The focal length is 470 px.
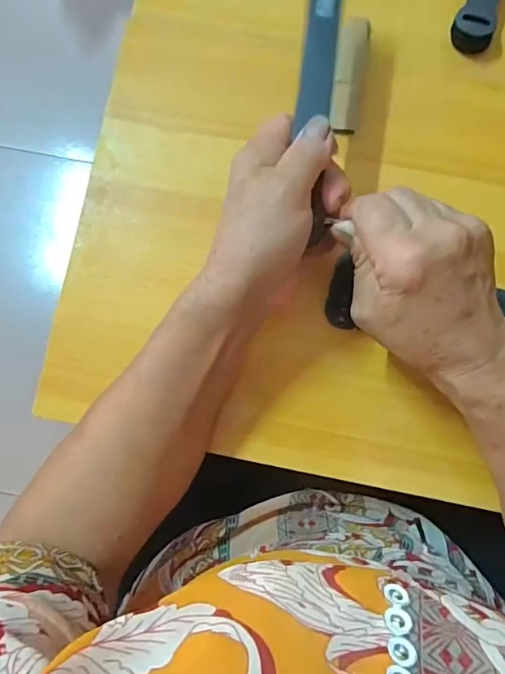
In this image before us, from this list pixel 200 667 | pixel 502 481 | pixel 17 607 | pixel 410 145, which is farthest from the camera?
pixel 410 145

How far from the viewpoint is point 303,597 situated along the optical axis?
0.212m

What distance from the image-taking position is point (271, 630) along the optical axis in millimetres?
195

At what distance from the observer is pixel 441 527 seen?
36.3 cm

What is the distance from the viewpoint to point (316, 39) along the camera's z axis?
27.6 cm

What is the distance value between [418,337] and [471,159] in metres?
0.167

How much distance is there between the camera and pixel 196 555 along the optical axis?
1.059ft

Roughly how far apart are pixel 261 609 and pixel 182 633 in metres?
0.034

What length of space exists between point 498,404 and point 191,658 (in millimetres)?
186

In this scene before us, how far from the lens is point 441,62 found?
0.336 meters

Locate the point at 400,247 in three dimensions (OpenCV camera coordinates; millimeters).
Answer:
(71, -43, 226)

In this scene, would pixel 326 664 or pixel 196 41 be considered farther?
pixel 196 41

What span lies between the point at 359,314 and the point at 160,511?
17.0 centimetres

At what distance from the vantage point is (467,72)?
33.6 centimetres

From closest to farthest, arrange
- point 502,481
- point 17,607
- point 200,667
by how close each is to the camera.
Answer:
point 200,667 < point 17,607 < point 502,481

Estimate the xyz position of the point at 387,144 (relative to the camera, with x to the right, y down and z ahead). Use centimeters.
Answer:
(9.5, -13.5, 33.2)

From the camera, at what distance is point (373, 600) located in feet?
0.706

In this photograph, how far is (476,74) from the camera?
1.104ft

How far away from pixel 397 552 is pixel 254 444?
0.379ft

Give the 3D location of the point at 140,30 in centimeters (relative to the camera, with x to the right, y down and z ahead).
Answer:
(-8.1, -22.2, 34.3)

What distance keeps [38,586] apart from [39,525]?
3.3 centimetres

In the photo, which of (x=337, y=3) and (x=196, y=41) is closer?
(x=337, y=3)

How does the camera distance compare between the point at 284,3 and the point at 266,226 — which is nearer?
the point at 266,226
